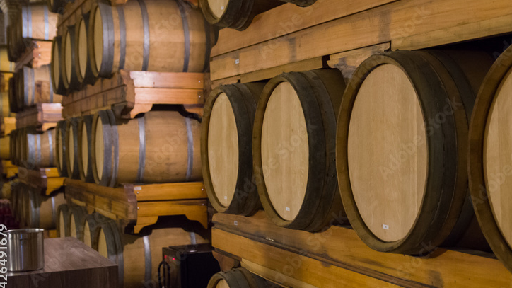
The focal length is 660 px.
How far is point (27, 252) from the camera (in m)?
3.06
